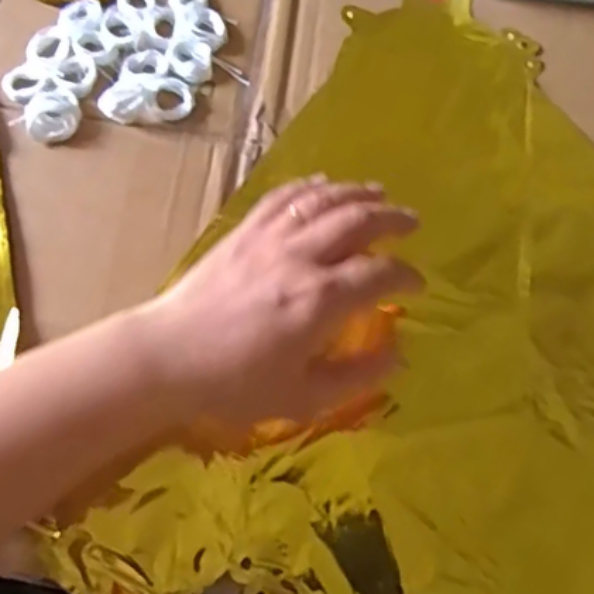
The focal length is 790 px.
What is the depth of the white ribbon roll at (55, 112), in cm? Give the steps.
Edges: (21, 118), (82, 117)
Physical size ≈ 3.6 cm
Size in the image = sqrt((82 - 21)^2 + (118 - 117)^2) = 61 px
Depth = focal length * physical size / size in the image = 790 * 3.6 / 61 = 46.6 cm
